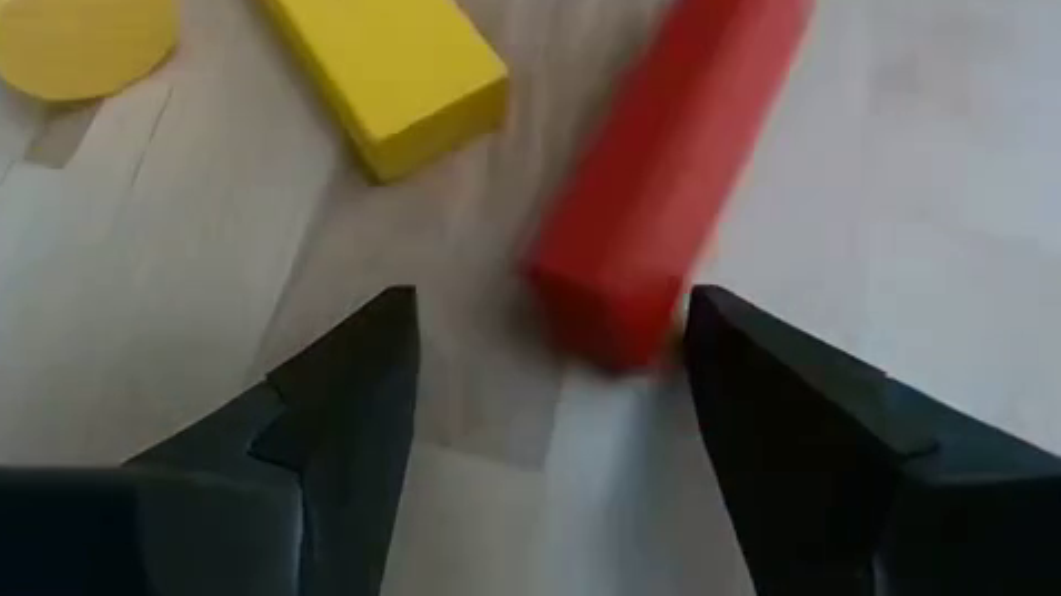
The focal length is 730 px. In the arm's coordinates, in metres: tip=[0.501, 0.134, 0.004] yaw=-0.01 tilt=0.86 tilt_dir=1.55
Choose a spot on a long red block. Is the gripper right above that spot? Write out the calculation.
Long red block: at (626, 232)
Where the gripper would land: (550, 323)
Offset right in the picture ≈ 0.009 m
Offset up in the picture ≈ 0.007 m
Picture right, in the arm's axes = (cos(yaw), sin(yaw)) = (cos(-0.01), sin(-0.01)) = (1.000, -0.010)
Picture up, in the arm's axes = (-sin(yaw), cos(yaw)) = (0.010, 1.000)
Move = offset right × picture right + offset up × picture up = 0.009 × (1.000, -0.010) + 0.007 × (0.010, 1.000) = (0.009, 0.007) m
New position = tip + move = (0.501, 0.134) + (0.009, 0.007) = (0.510, 0.141) m
Distance to move = √(0.009² + 0.007²) = 0.011 m
Lined up (within 0.02 m)? 0.011 < 0.02, so yes
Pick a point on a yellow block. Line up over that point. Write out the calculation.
Yellow block: at (408, 70)
Where the gripper would land: (550, 323)
Offset right in the picture ≈ -0.022 m
Offset up in the picture ≈ 0.037 m
Picture right, in the arm's axes = (cos(yaw), sin(yaw)) = (cos(-0.01), sin(-0.01)) = (1.000, -0.010)
Picture up, in the arm's axes = (-sin(yaw), cos(yaw)) = (0.010, 1.000)
Move = offset right × picture right + offset up × picture up = -0.022 × (1.000, -0.010) + 0.037 × (0.010, 1.000) = (-0.022, 0.037) m
New position = tip + move = (0.501, 0.134) + (-0.022, 0.037) = (0.479, 0.171) m
Distance to move = √((-0.022)² + 0.037²) = 0.043 m
Lined up before the move (within 0.02 m)? 0.043 ≥ 0.02, so no
